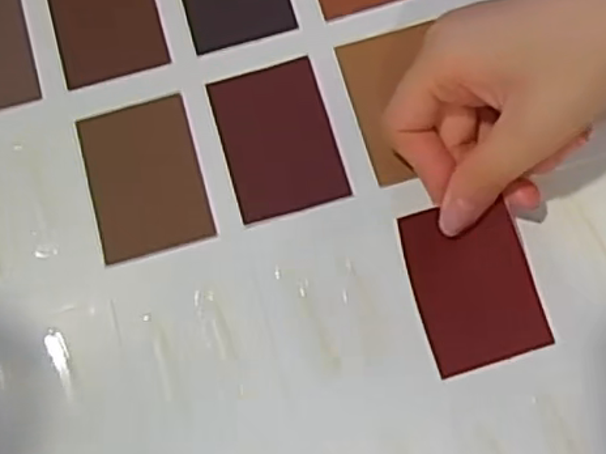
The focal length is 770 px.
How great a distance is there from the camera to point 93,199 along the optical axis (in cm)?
33.3

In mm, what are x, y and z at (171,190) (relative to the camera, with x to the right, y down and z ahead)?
(-57, -16, 332)

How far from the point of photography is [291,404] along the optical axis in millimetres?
310

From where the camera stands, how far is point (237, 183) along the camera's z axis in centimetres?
33.1

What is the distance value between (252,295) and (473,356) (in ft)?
0.303

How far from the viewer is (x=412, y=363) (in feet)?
1.018

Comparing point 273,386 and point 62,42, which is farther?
point 62,42

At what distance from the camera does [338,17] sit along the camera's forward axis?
347 millimetres

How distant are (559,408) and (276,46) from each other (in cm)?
19.3

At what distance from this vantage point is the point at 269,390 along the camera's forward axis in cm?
31.1

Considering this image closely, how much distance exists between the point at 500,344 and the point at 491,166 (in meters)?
0.072

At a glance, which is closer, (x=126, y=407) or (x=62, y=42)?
(x=126, y=407)

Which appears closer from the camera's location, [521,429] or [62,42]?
[521,429]

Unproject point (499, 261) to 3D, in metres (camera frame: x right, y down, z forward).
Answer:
(0.079, 0.014, 0.310)

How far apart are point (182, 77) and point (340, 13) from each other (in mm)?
77

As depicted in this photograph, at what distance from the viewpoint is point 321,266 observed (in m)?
0.321

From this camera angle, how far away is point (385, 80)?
339mm

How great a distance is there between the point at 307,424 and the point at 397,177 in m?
0.109

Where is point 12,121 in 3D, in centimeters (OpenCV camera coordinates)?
(-12.9, -4.7, 34.0)

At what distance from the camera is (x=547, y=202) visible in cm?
32.4
